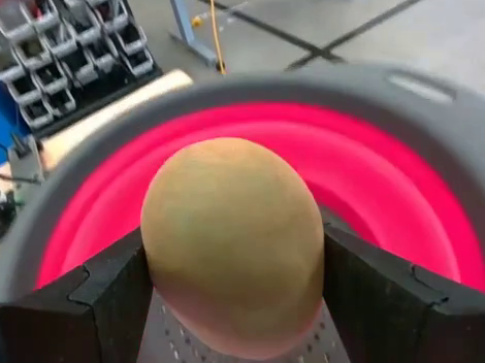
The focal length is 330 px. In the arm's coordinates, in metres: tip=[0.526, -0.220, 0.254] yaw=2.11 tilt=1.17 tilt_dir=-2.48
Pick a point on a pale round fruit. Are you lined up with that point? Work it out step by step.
Pale round fruit: pixel (231, 220)
Spot straight below the gripper: (232, 234)
Offset right in the image ≈ 0.005 m
Offset up in the image ≈ -0.016 m (measured parallel to the ground, though from here the point appears above the landing spot)
Image right, in the arm's axes = (cos(yaw), sin(yaw)) = (cos(2.11), sin(2.11)) = (-0.513, 0.858)
Image up, in the arm's axes = (-sin(yaw), cos(yaw)) = (-0.858, -0.513)
Move = offset right × image right + offset up × image up = 0.005 × (-0.513, 0.858) + (-0.016) × (-0.858, -0.513) = (0.011, 0.012) m
New position = tip + move = (0.526, -0.220) + (0.011, 0.012) = (0.537, -0.208) m
Length of the move = √(0.011² + 0.012²) = 0.016 m
Lined up (within 0.02 m)? 0.016 < 0.02, so yes
